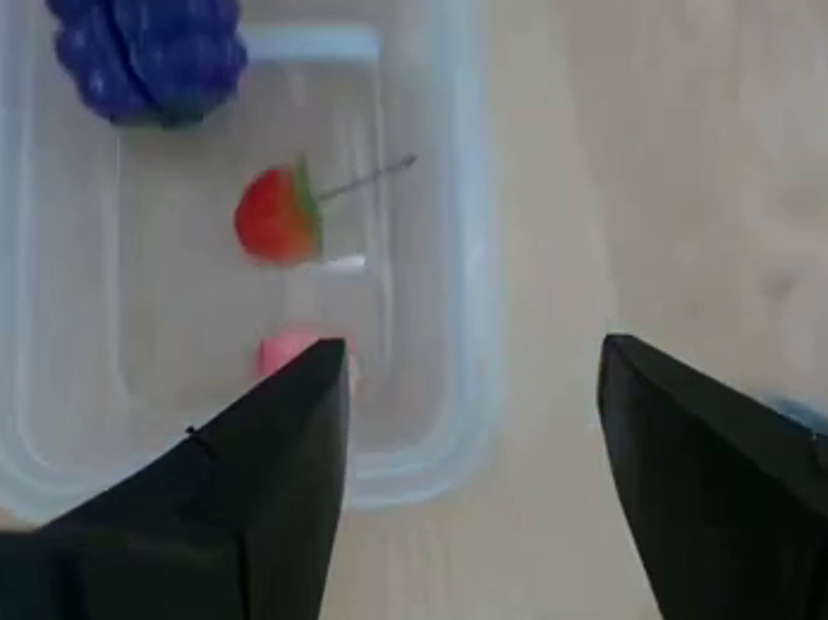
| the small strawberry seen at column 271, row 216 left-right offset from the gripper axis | 4.6 cm left |
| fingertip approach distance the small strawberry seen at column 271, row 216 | 10.7 cm |
